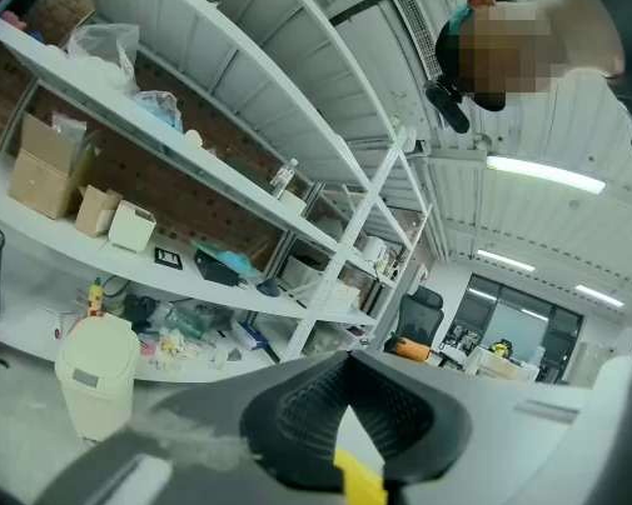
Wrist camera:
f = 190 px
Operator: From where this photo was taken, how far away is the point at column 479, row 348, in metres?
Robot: 1.77 m
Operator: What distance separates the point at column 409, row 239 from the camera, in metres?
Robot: 1.75 m
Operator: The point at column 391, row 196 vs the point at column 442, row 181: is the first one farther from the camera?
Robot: No
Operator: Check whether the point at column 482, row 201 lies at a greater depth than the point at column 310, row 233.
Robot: Yes
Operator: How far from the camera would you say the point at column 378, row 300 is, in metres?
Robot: 2.08 m
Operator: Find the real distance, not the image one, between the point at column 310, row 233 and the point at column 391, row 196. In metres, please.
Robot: 1.33 m
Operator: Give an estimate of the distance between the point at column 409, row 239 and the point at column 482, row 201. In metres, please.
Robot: 1.74 m
